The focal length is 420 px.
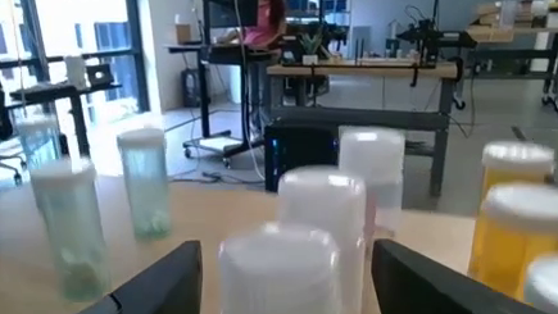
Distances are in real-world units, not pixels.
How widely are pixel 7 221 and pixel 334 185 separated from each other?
0.232 metres

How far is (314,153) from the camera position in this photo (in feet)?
9.089

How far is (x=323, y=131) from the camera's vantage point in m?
2.720

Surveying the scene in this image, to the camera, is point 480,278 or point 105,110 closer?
point 480,278

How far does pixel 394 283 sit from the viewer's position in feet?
0.301

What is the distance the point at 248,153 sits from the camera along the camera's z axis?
3.725m

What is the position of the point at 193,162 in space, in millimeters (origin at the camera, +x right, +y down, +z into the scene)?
(-744, 46, 3561)

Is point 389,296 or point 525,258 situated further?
point 525,258

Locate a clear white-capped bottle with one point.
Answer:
(277, 300)

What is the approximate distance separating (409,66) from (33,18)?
3.348 meters

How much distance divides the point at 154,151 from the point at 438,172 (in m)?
2.969

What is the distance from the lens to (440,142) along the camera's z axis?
2.902 meters

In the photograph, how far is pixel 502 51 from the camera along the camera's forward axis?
4.816m

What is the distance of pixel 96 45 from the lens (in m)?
4.432

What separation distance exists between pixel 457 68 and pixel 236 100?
2332mm

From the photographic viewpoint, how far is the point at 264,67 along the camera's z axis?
3442 millimetres

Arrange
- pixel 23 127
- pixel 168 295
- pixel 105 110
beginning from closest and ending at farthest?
pixel 168 295 → pixel 23 127 → pixel 105 110

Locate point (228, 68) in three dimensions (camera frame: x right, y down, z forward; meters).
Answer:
(-0.522, -0.909, 4.341)
